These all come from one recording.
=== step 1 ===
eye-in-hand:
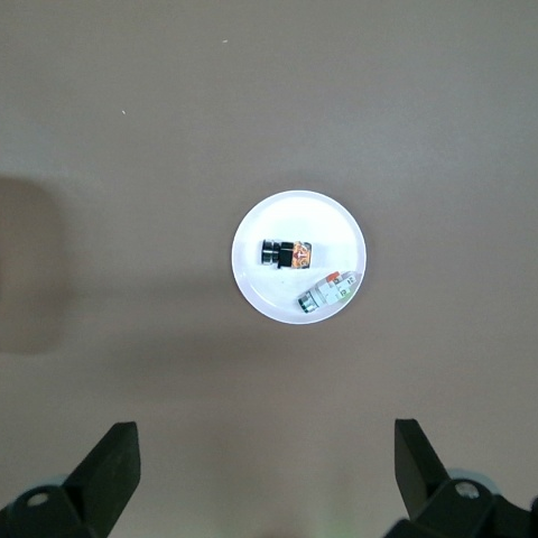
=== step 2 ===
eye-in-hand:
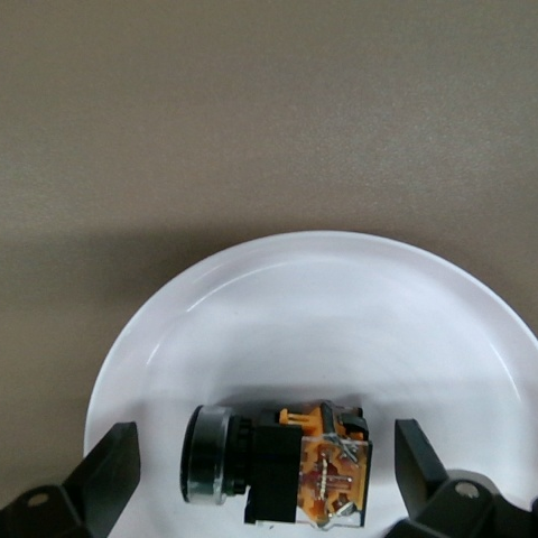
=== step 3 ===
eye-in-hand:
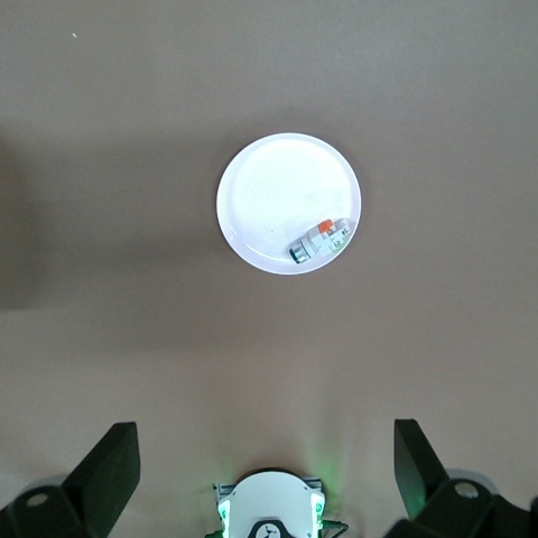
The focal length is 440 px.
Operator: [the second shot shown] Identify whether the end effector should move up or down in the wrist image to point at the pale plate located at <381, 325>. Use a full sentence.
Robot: Go up to aim at the pale plate located at <381, 325>.
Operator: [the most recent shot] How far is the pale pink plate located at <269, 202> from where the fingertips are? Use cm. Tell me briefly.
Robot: 42.7 cm.
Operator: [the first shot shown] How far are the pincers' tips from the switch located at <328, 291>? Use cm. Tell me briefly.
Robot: That's about 42.1 cm.
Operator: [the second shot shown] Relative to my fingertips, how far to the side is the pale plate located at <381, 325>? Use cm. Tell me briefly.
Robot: Something like 4.5 cm to the right.
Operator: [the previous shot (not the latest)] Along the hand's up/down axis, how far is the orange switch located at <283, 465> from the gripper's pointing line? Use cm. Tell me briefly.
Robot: A correction of 0.7 cm down.
